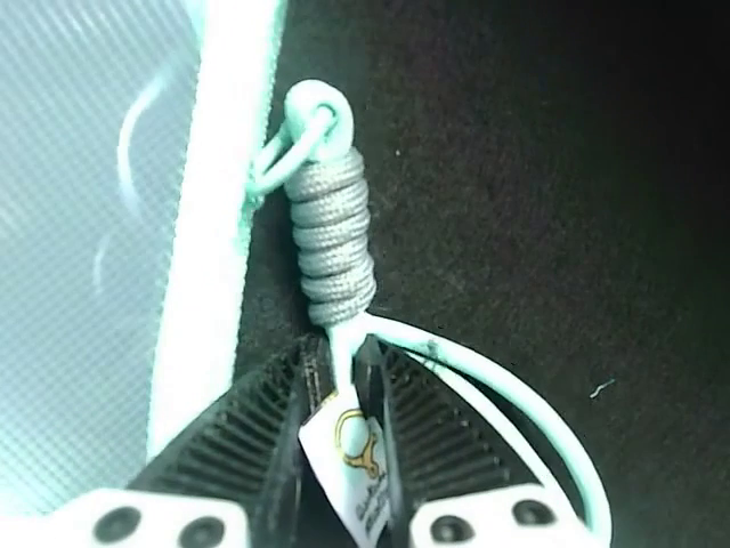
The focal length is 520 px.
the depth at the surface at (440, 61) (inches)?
5 in
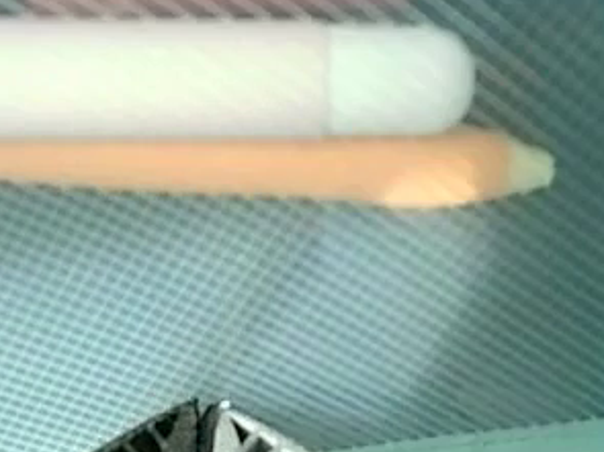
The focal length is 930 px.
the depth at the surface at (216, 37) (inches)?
5 in
